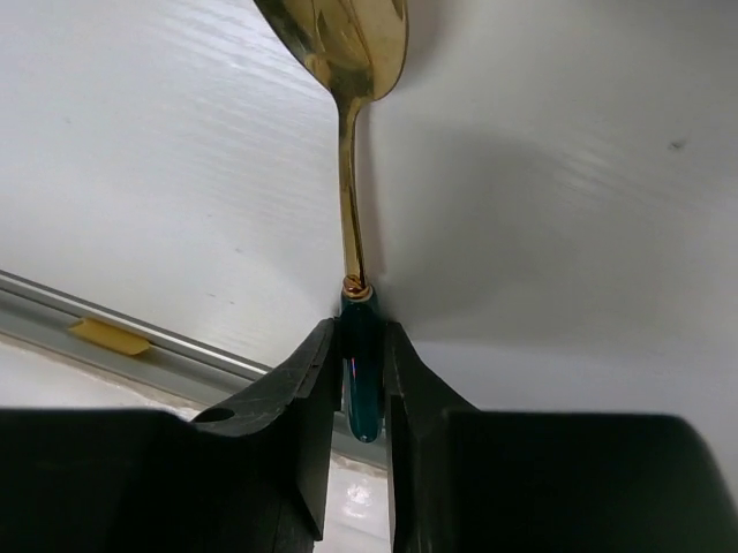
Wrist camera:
Straight-line distance, the spot at pixel (491, 256) to the gold spoon located at (352, 196)? Tell me briefly.
My estimate is 4.0 centimeters.
The gold spoon located at (352, 196) or the spot at pixel (38, 239): which one is farther away from the camera? Tell me briefly.
It would be the spot at pixel (38, 239).
Report the depth value at the spot at pixel (502, 381). Tell me briefly.
Somewhere near 15.6 centimeters.
Is it the spot at pixel (585, 53) or the spot at pixel (40, 69) that's farther from the camera? Tell me briefly.
the spot at pixel (40, 69)
From the camera, how far is the spot at pixel (584, 358)? Tell me briefly.
13.8 centimeters.
distance from the spot at pixel (38, 239) to the spot at pixel (584, 358)? Tell me briefly.
Looks like 19.1 centimeters.
Estimate the real-world distance between the spot at pixel (40, 69) and the spot at pixel (585, 53). Tell me briefly.
Around 12.7 centimeters.
